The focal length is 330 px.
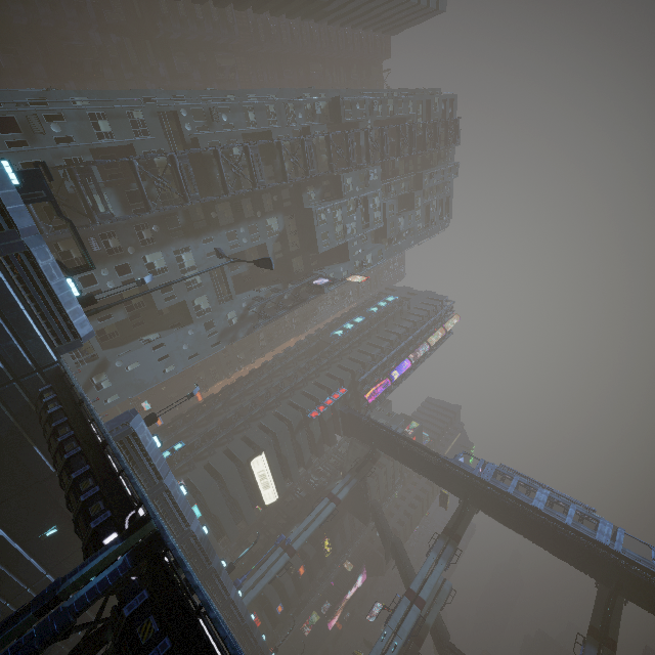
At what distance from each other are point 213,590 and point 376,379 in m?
38.4

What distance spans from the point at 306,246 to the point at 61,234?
1067 inches

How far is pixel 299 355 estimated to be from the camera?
65.2m

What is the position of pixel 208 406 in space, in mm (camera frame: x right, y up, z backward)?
(-20399, -13570, -56031)

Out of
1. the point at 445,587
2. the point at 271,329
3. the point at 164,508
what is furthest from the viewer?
the point at 271,329

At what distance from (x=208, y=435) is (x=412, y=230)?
52.9m

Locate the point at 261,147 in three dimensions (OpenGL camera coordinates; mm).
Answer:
(-7867, 21406, -39031)

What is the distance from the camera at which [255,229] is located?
40.2 meters

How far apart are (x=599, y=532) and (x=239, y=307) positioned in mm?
47451

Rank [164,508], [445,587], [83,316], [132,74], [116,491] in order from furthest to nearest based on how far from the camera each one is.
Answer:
1. [132,74]
2. [445,587]
3. [164,508]
4. [83,316]
5. [116,491]

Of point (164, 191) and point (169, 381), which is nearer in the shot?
point (164, 191)

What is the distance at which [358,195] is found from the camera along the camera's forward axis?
46781 mm

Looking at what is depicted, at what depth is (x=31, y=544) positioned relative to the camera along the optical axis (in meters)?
18.9

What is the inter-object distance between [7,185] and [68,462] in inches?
508

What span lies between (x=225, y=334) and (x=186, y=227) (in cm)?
1318

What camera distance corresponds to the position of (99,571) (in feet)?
29.1

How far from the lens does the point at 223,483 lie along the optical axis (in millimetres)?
44594

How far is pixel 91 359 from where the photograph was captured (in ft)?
104

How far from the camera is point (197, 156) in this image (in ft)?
108

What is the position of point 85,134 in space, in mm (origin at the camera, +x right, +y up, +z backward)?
(-19735, 15730, -26703)

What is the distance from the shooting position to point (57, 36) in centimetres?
4659

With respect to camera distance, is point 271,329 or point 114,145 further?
point 271,329

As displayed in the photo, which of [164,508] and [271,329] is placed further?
[271,329]
